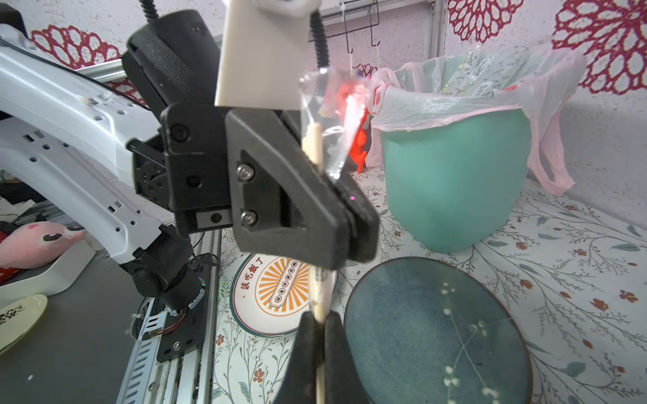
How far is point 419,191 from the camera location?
0.364 metres

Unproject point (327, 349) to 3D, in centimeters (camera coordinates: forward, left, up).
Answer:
(7.3, -0.2, -4.6)

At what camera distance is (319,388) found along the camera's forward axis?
0.072m

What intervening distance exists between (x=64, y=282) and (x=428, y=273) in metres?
0.788

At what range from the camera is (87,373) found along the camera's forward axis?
14.49 inches

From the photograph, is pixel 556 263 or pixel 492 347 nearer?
pixel 492 347

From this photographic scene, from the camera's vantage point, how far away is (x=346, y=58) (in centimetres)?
58.6

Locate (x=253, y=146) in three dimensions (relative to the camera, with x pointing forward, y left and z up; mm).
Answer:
(86, 26, 18)

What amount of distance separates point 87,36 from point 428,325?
78.2 cm

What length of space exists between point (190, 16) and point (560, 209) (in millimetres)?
630

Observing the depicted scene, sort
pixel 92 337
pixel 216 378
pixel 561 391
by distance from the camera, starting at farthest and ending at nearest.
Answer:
pixel 92 337 > pixel 216 378 > pixel 561 391

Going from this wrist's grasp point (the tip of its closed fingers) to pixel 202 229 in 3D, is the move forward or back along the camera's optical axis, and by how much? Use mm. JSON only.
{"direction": "forward", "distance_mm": 30}

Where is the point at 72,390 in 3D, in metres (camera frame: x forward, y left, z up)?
(0.352, 0.387, -0.280)

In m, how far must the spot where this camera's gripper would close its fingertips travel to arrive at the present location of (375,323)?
0.274

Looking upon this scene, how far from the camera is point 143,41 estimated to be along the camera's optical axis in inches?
5.33

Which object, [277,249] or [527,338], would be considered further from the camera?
[527,338]

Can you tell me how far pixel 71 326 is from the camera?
444mm

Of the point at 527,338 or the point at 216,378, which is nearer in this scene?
the point at 527,338

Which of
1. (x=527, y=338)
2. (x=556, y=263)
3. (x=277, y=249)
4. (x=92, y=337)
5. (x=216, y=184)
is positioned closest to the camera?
(x=277, y=249)

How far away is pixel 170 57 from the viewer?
0.450 feet

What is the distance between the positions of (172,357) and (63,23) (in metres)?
0.607

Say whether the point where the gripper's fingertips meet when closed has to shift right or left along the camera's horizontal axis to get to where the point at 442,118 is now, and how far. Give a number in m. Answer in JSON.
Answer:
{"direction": "right", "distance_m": 0.141}

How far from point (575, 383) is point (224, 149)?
41.8 cm

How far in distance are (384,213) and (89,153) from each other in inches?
19.12

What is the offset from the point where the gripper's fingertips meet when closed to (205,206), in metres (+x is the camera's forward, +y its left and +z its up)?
(0.021, 0.060, 0.046)

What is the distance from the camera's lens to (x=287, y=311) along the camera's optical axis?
14.76 inches

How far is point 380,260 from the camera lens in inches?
16.70
